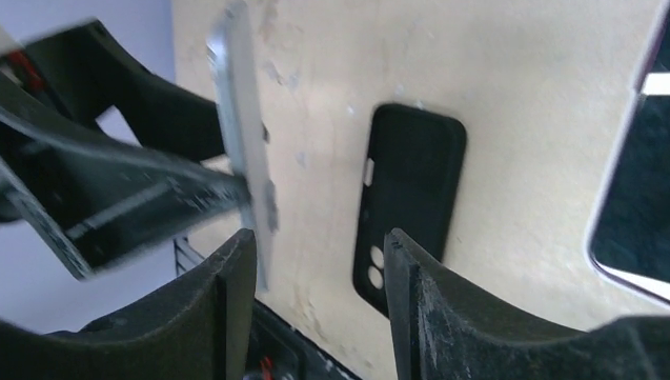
> checking depth order, the spot at pixel 533,54 or the spot at pixel 266,0 nearer the camera? Reply in plain English.
The closer one is the spot at pixel 533,54.
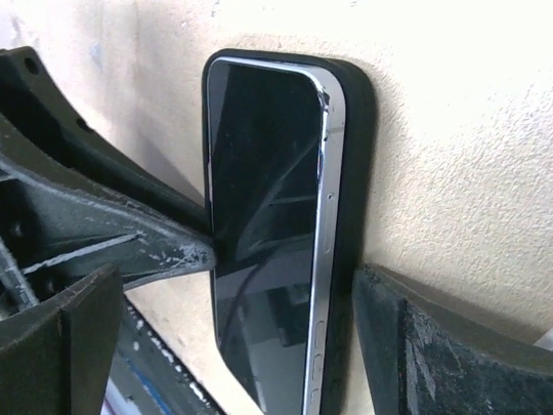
> checking depth order, the spot at pixel 345,412 or the spot at pixel 327,92 nearer the camera? Reply in plain English.
The closer one is the spot at pixel 327,92.
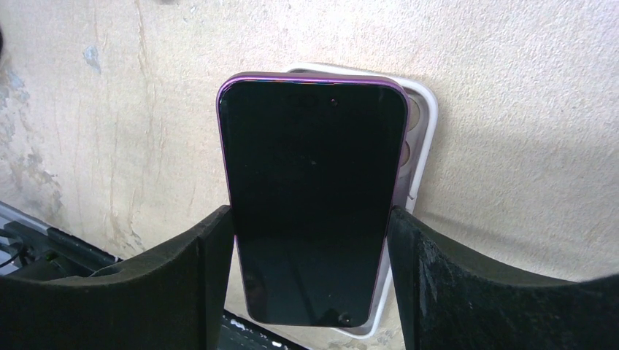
> checking depth order, the spot at pixel 36,201 or the spot at pixel 84,117 nearer the camera? Reply in plain English.
The closer one is the spot at pixel 84,117.
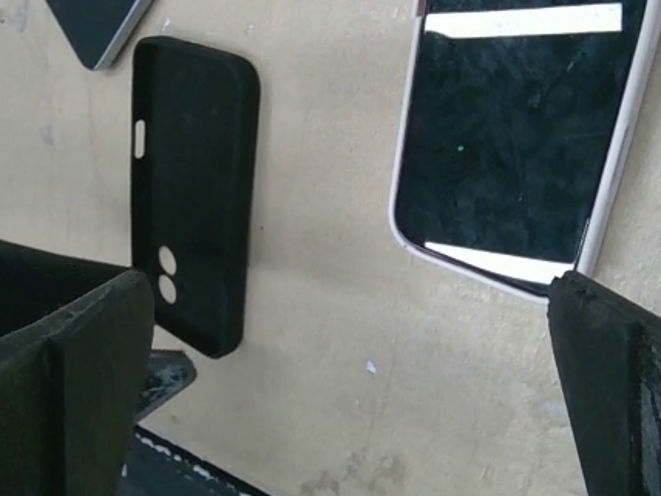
> checking depth order, the spot at pixel 382,238 or the spot at pixel 56,82 nearer the camera? Reply in plain English.
The closer one is the spot at pixel 382,238.
